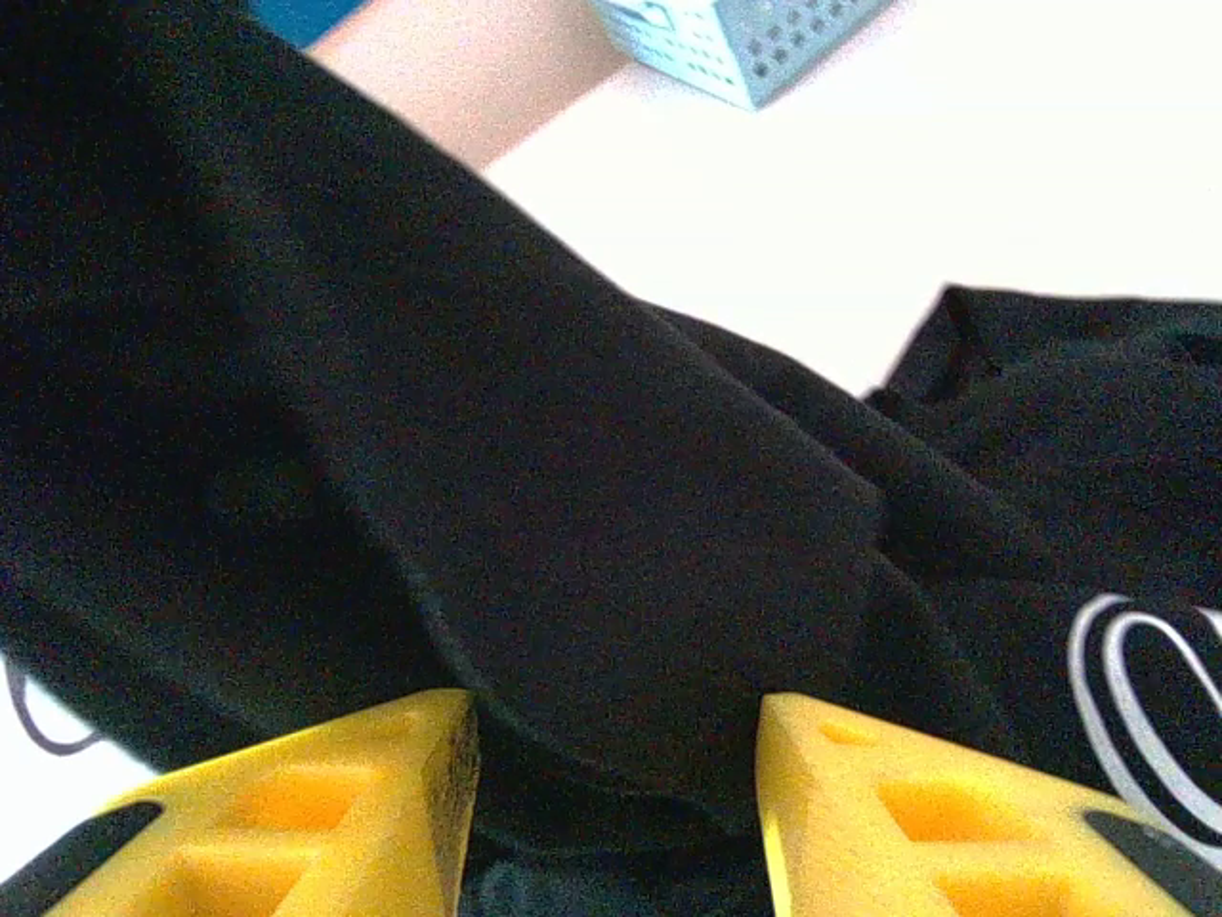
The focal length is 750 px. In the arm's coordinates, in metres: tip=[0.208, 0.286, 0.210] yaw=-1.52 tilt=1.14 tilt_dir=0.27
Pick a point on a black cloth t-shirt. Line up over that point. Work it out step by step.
Black cloth t-shirt: at (575, 440)
Where the gripper would land: (618, 726)
Gap right in the picture ≈ 0.006 m, after correcting for the viewing angle (in raw pixels, the point is left of the landing spot)
Gap up in the picture ≈ 0.026 m
Picture right, in the arm's axes = (cos(yaw), sin(yaw)) = (cos(-1.52), sin(-1.52)) = (0.051, -0.999)
Picture up, in the arm's axes = (-sin(yaw), cos(yaw)) = (0.999, 0.051)
Move = gap right × picture right + gap up × picture up = 0.006 × (0.051, -0.999) + 0.026 × (0.999, 0.051) = (0.026, -0.005) m
New position = tip + move = (0.208, 0.286) + (0.026, -0.005) = (0.234, 0.281) m
Length of the move = √(0.026² + (-0.005)²) = 0.026 m
Lined up before the move (within 0.02 m)? 0.026 ≥ 0.02, so no
